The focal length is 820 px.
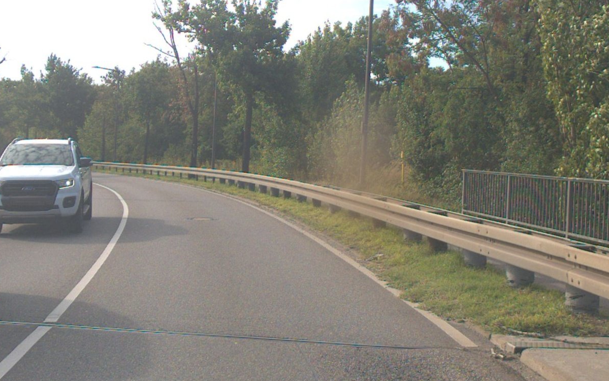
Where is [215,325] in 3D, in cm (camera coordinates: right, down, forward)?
(-81, 117, 746)

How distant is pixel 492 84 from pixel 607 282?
16.5m

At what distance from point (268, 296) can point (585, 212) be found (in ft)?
25.1

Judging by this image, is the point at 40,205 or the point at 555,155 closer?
the point at 40,205

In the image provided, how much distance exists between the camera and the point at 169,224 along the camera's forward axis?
17783 millimetres

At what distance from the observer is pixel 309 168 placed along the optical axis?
141 ft

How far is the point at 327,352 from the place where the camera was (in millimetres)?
6474

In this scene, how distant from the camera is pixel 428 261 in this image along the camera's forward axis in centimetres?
1026

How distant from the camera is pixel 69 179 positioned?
15.6m

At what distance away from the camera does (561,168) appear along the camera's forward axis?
14.4m

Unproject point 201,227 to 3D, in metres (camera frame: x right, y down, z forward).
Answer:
(-2.13, 0.72, 17.00)

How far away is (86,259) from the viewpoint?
12112 mm

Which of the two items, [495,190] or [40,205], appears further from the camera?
[495,190]

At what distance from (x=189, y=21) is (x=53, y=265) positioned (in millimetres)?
22823

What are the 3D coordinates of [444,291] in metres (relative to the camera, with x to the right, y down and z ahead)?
(1.42, 0.98, 8.50)

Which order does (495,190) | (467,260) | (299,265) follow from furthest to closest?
(495,190) > (299,265) > (467,260)

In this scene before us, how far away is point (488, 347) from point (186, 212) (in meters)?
15.0

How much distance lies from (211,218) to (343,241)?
5959 mm

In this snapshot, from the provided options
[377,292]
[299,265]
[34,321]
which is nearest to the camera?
[34,321]

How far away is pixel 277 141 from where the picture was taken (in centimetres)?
4503

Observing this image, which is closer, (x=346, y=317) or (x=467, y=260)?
(x=346, y=317)

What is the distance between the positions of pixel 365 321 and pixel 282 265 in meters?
3.78

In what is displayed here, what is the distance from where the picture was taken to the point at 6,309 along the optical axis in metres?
8.33
